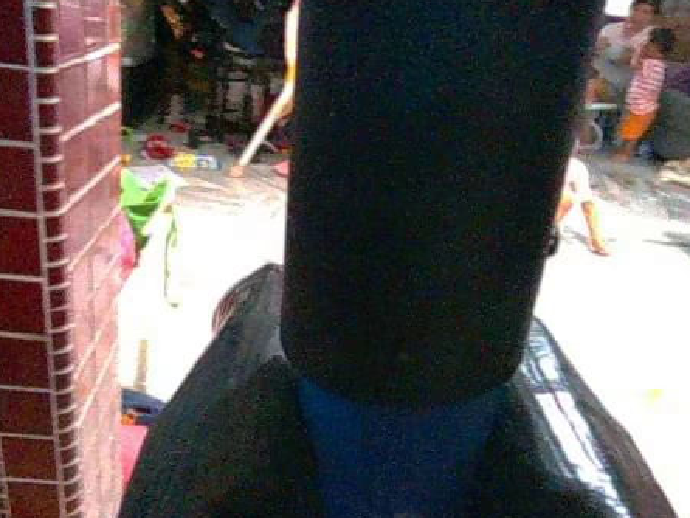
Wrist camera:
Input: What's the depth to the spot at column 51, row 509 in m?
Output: 0.505
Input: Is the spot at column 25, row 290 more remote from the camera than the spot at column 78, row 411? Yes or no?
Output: No
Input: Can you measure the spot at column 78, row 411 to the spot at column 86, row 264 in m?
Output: 0.119
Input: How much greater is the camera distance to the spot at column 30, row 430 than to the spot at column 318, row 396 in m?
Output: 0.408
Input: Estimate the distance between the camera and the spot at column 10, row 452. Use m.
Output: 0.480
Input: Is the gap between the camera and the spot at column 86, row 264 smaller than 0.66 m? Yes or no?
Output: Yes
